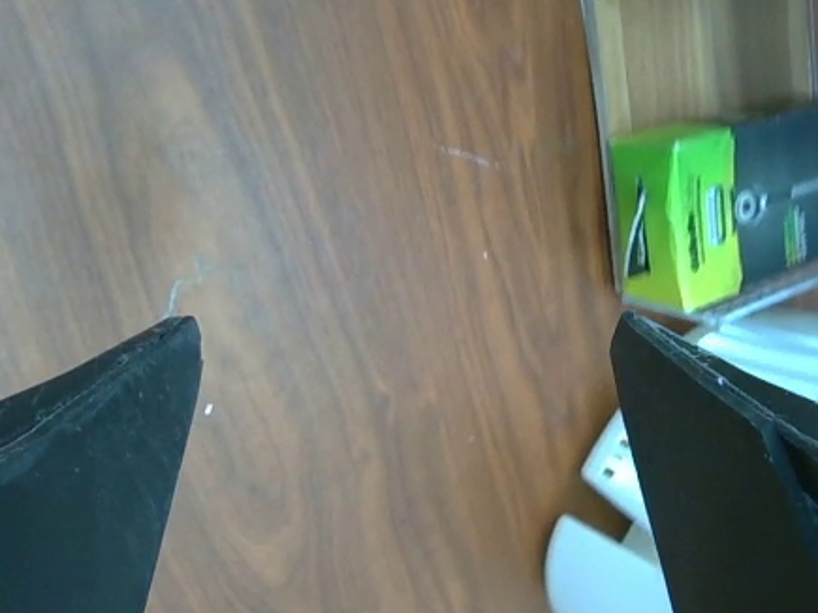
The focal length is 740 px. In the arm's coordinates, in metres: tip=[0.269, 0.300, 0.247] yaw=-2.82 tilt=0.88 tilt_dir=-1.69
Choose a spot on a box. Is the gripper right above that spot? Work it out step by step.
Box: at (728, 205)
Where the gripper would land: (183, 232)
Offset right in the picture ~ 0.293 m
Offset up in the picture ~ 0.009 m
Picture right, in the arm's axes = (cos(yaw), sin(yaw)) = (cos(-2.82), sin(-2.82)) = (-0.949, -0.316)
Picture up, in the arm's axes = (-sin(yaw), cos(yaw)) = (0.316, -0.949)
Move = offset right * picture right + offset up * picture up = 0.293 * (-0.949, -0.316) + 0.009 * (0.316, -0.949) = (-0.275, -0.101) m
Goal = tip + move = (0.269, 0.300) + (-0.275, -0.101) = (-0.006, 0.199) m
Length of the move = sqrt((-0.275)**2 + (-0.101)**2) = 0.293 m
Lined up (within 0.02 m)? 0.293 >= 0.02, so no
